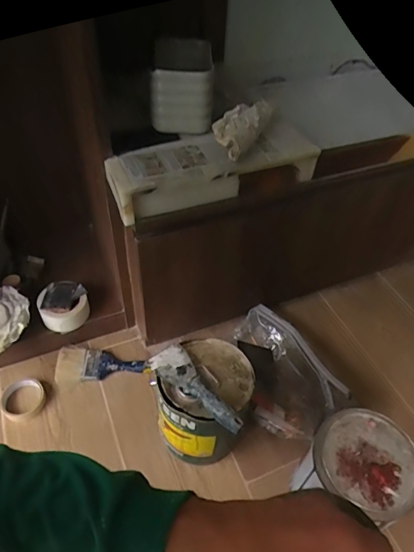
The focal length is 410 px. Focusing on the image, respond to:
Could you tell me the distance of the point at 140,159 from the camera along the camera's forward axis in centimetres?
72.0

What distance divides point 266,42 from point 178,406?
869mm

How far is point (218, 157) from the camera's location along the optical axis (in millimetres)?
687

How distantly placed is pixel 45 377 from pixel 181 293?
1.174 ft

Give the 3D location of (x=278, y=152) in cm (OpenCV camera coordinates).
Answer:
(12.8, -22.0, 73.7)

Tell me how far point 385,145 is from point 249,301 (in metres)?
0.464

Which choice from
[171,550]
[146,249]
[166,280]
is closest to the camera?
[171,550]

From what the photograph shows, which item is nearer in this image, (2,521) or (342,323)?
(2,521)

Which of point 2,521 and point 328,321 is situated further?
point 328,321

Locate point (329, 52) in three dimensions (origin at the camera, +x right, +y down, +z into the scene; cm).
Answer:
(32.3, -58.7, 108.7)

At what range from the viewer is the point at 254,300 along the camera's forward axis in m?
1.057

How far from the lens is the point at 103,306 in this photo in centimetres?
96.6

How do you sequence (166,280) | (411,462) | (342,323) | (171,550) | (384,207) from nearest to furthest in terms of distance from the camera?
1. (171,550)
2. (411,462)
3. (166,280)
4. (384,207)
5. (342,323)

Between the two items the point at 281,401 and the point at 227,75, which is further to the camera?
the point at 227,75

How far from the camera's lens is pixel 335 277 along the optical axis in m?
1.107

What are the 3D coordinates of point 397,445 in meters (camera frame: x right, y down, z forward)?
(0.298, 0.265, 0.647)

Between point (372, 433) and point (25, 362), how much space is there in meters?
0.750

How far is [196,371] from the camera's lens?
71.5 centimetres

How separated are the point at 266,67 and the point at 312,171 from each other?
42.3 cm

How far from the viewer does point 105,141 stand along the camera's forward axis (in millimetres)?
815

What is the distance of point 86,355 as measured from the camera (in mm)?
937

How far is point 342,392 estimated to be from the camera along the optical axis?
33.27 inches

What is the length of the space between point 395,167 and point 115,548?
2.813 feet
